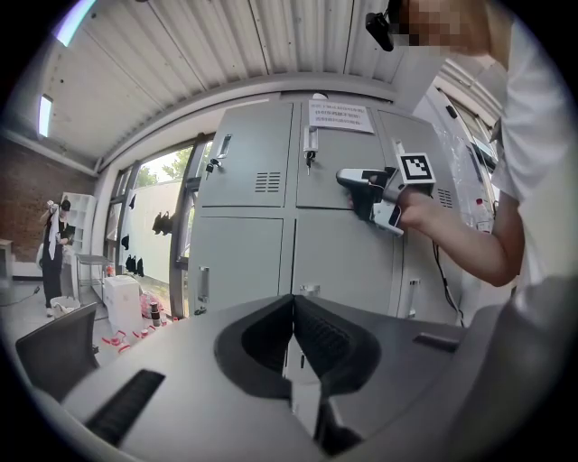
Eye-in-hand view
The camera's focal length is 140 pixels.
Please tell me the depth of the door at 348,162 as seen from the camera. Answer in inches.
13.6
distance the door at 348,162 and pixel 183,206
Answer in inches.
59.2
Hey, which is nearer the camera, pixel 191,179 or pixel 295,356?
pixel 295,356
